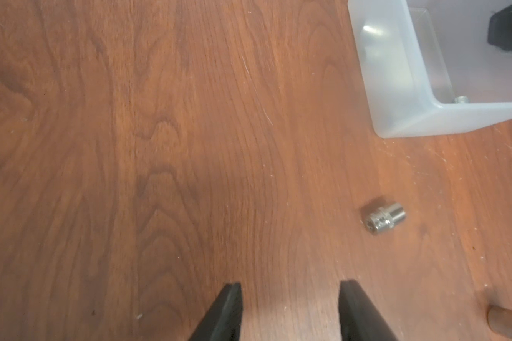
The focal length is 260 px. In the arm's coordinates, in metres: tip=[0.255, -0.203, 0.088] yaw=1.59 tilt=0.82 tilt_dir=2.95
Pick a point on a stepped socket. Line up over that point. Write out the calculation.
Stepped socket: at (383, 220)
Where the gripper would land: (266, 266)
Gap right in the image ~ 0.079 m
Gap up in the image ~ 0.026 m
Image right, in the arm's axes = (cos(yaw), sin(yaw)) = (cos(1.59), sin(1.59)) = (-0.019, 1.000)
Image up, in the arm's axes = (-sin(yaw), cos(yaw)) = (-1.000, -0.019)
Move = gap right * image right + gap up * image up = 0.079 * (-0.019, 1.000) + 0.026 * (-1.000, -0.019) = (-0.028, 0.079) m
Target = tip + move = (0.255, -0.203) + (-0.028, 0.079) = (0.227, -0.124) m
Distance to move = sqrt((-0.028)**2 + 0.079**2) = 0.084 m
Already lined up (within 0.02 m)? 0.084 >= 0.02, so no
